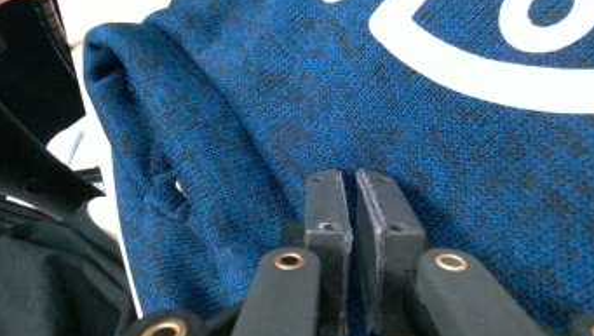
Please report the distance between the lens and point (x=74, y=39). Around 30.7 centimeters.
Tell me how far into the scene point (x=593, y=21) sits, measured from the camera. Roughly 8.2 centimeters from the viewpoint.
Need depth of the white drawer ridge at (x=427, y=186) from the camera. I can't tell, because I don't see any white drawer ridge.
